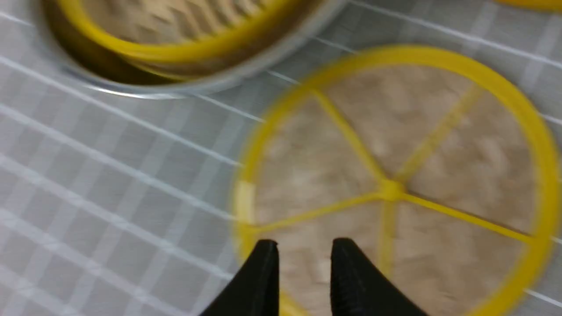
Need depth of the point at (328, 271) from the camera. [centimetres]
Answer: 28.1cm
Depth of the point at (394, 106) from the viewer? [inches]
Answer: 10.5in
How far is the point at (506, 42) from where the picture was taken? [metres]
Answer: 0.283m
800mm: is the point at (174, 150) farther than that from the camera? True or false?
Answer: false
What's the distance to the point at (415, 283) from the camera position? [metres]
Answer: 0.252m
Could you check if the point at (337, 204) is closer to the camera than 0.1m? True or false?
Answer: false
